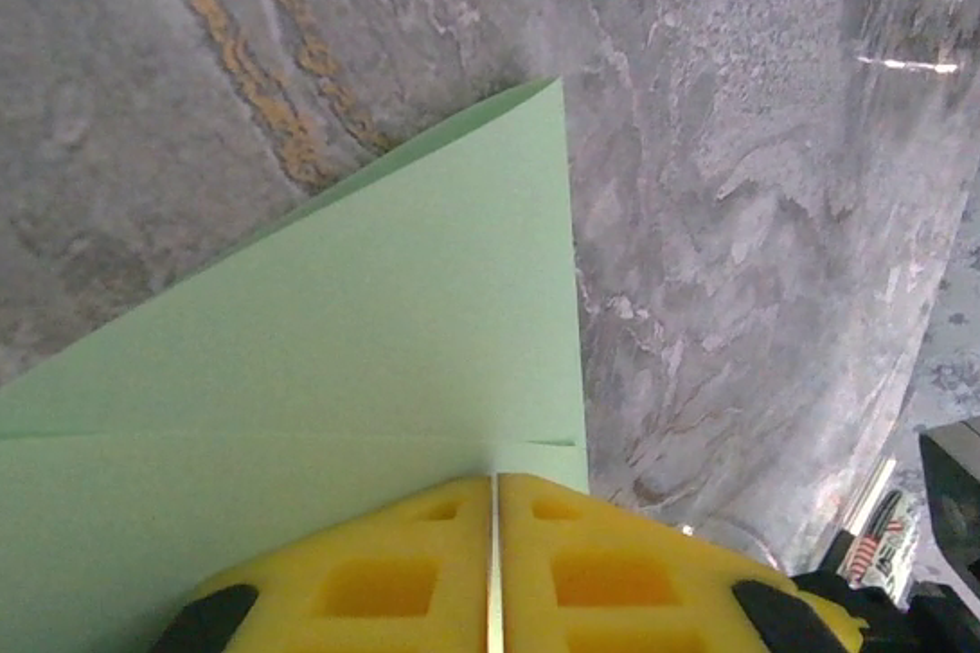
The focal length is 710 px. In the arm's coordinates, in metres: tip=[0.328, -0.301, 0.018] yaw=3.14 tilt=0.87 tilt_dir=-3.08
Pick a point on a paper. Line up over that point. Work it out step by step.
Paper: at (53, 553)
Spot straight below the gripper: (465, 498)
Error right in the image ≈ -0.046 m
Error up in the image ≈ 0.027 m, after correcting for the viewing angle (in raw pixels, the point is below the landing spot)
Image right, in the arm's axes = (cos(yaw), sin(yaw)) = (cos(3.14), sin(3.14)) = (-1.000, 0.002)
Image up, in the arm's axes = (-sin(yaw), cos(yaw)) = (-0.002, -1.000)
Move = error right × image right + error up × image up = -0.046 × (-1.000, 0.002) + 0.027 × (-0.002, -1.000) = (0.046, -0.027) m
Target = tip + move = (0.328, -0.301) + (0.046, -0.027) = (0.374, -0.328) m
Distance to move = √(0.046² + (-0.027)²) = 0.053 m
Lined up before the move (within 0.02 m)? 0.053 ≥ 0.02, so no
